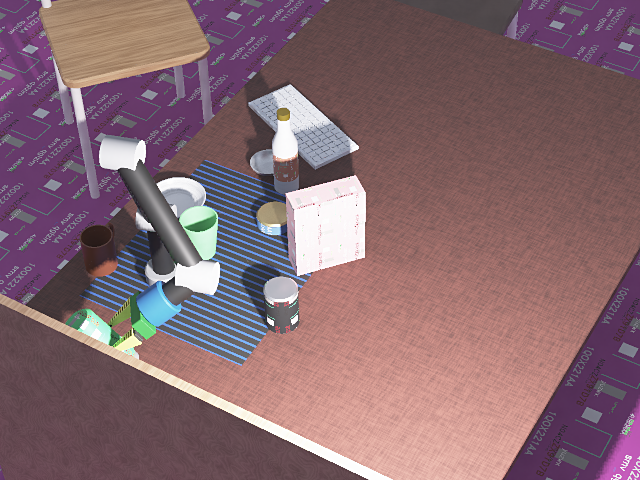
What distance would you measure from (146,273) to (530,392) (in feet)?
2.891

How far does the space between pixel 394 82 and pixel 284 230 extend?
624mm

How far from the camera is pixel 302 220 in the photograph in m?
2.880

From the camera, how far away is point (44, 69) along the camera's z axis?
458.4cm

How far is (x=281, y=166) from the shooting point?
3124mm

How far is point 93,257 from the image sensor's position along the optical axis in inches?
116.66

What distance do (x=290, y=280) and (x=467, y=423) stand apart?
48.1 cm

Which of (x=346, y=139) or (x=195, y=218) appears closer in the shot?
(x=195, y=218)

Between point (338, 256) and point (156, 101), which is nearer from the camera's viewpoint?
point (338, 256)

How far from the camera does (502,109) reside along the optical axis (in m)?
3.397

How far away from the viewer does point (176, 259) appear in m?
2.592

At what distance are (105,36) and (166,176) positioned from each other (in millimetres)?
872

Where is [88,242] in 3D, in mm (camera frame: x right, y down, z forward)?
(-523, 6, 3012)

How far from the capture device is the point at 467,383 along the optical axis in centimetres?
277.1

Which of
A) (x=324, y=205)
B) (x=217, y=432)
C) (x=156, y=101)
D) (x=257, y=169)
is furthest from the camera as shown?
(x=156, y=101)

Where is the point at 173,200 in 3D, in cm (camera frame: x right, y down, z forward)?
(-34.9, -9.4, 317.3)

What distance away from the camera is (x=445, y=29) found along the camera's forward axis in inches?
143.39
